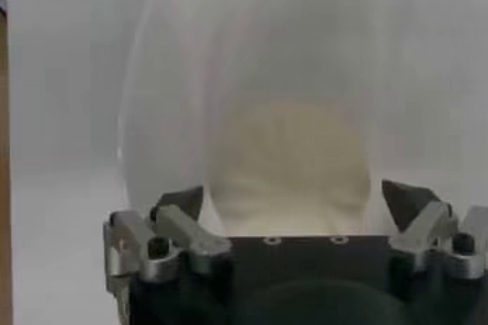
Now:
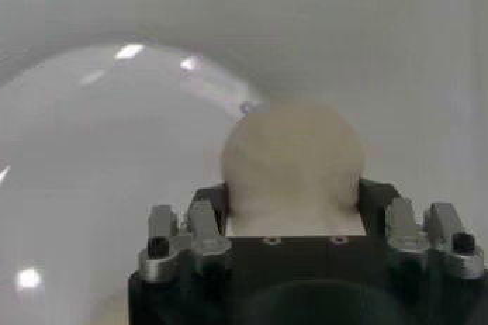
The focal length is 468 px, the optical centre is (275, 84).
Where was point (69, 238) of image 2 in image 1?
[333, 147]
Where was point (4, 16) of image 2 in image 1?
out of view
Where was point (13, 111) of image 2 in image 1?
out of view
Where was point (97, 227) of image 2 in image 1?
[373, 131]
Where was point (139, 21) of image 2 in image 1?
out of view
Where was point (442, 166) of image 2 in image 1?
out of view
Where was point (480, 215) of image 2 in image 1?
out of view
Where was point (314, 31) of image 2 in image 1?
out of view
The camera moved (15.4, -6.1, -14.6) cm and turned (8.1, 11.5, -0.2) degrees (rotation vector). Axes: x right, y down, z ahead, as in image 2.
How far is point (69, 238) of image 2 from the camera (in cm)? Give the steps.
Same point in image 1: (333, 147)
Lens distortion: small
Corrected for the turn = (333, 147) rotated by (-8.1, -11.5, 0.2) degrees = (239, 216)
Shift in x = 239 − 69 = 170 px
Pixels from centre = 239 − 275 = -36 px
Depth = (focal length × move right − pixels from centre × move ahead) ÷ shift = (468 × 15.4 − (-36) × (-14.6)) ÷ 170 = (7207.2 − 525.6) ÷ 170 = 6681.6 ÷ 170 = 39.3 cm
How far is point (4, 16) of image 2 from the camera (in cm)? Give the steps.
Same point in image 1: out of view, so can't triangulate
Depth ≈ 39.1 cm
